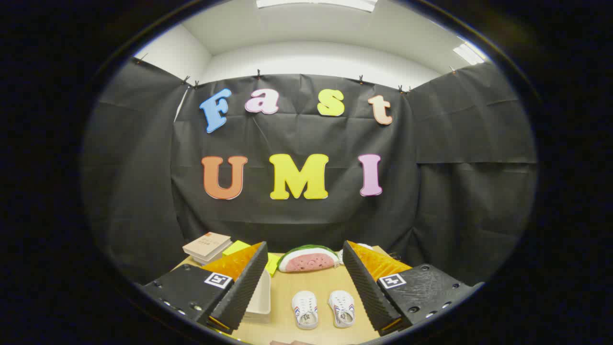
- Along the viewing direction, how far away is the surface at x=261, y=233?
- 86.0 centimetres
- Can you estimate how far the surface at x=351, y=175 is from the surface at x=403, y=249?
- 81.3 centimetres
- Give the depth of the surface at x=319, y=138 relative to the camera.
- 89.0 centimetres
- what's the real distance the surface at x=261, y=233 to the surface at x=300, y=208
- 30.8 centimetres
- What's the distance from my viewpoint to the surface at x=403, y=249?
- 90.4 centimetres
